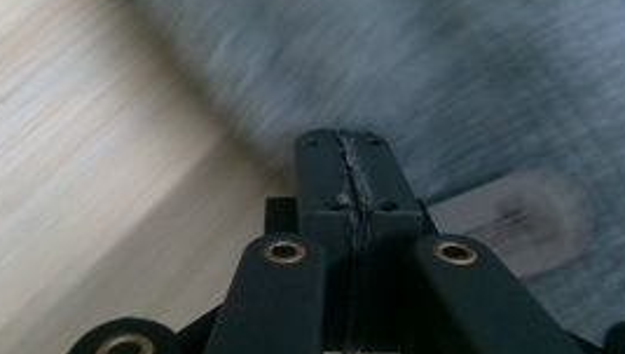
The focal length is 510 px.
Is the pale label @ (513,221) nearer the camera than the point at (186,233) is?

yes

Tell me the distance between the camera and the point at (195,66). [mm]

132 mm

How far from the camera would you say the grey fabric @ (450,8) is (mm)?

113 mm

